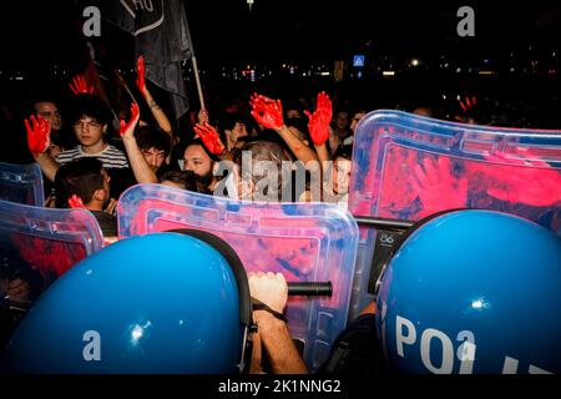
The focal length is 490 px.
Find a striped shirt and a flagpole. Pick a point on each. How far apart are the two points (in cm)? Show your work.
Striped shirt: pixel (104, 156), depth ≈ 325.7 cm
Flagpole: pixel (195, 66), depth ≈ 353.7 cm
Offset in the image plane ≈ 87.8 cm
Depth offset = 353.7 - 325.7 = 28.0 cm
Straight-line distance = √(offset in the image plane² + depth offset²) = √(87.8² + 28.0²) = 92.2 cm
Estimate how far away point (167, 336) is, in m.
1.00
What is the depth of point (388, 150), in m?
1.45
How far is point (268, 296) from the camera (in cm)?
134.8
